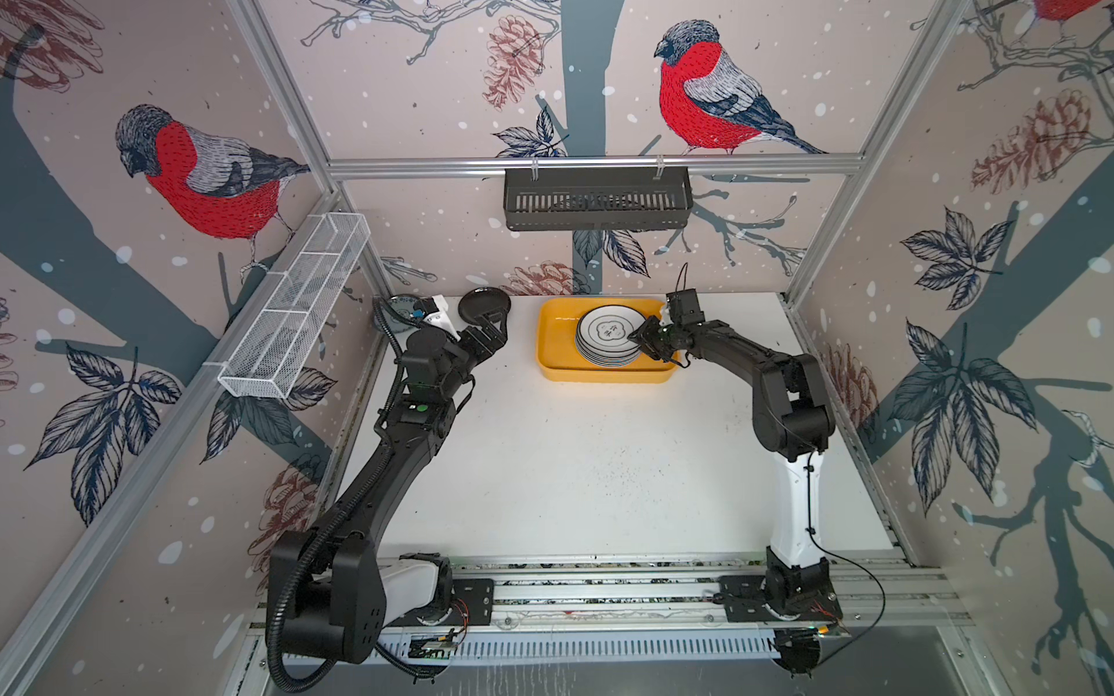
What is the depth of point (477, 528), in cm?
82.9
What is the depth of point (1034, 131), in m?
0.594
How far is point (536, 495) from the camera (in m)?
0.875
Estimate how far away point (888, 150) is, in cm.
89.8
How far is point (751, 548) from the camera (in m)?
0.803
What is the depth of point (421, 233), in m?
1.097
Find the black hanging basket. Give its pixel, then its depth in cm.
(568, 199), 107.6 cm
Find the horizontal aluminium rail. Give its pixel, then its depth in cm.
(506, 162), 95.6 cm
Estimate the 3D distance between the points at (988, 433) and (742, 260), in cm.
65.5
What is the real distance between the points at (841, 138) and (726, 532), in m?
0.871
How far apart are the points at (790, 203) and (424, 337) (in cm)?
93.0
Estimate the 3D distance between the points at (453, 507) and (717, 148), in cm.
96.9
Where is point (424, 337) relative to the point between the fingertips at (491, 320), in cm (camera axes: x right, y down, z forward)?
-6.4, 3.2, -18.8
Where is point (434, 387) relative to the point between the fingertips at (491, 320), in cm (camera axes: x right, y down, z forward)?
-4.7, 10.4, -19.3
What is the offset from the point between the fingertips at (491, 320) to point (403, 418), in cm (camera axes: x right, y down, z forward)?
-8.5, 14.6, -21.1
